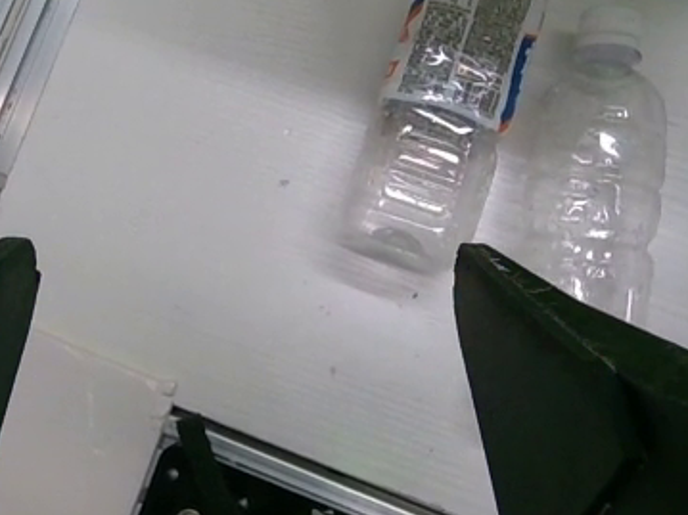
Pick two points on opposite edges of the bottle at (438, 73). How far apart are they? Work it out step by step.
Actual size: about 6.0 cm
Edge pixels: (394, 59), (516, 98)
Size in the image = sqrt((516 - 394)^2 + (98 - 59)^2) = 128 px
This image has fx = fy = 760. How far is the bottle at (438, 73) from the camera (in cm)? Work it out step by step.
Distance from the camera = focal length * actual size / size in the image = 760 * 6.0 / 128 = 35.6 cm
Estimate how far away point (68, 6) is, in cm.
45.8
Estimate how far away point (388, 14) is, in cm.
42.7
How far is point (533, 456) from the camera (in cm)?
10.4
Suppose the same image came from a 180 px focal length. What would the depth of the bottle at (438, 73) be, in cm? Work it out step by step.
Distance from the camera = focal length * actual size / size in the image = 180 * 6.0 / 128 = 8.4 cm
